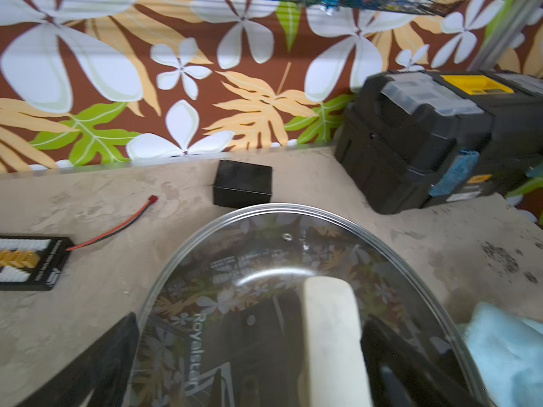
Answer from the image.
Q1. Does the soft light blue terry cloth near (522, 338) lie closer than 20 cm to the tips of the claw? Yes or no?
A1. No

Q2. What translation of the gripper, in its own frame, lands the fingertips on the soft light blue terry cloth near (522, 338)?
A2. Right: 32.5 cm, down: 17.4 cm, forward: 11.1 cm

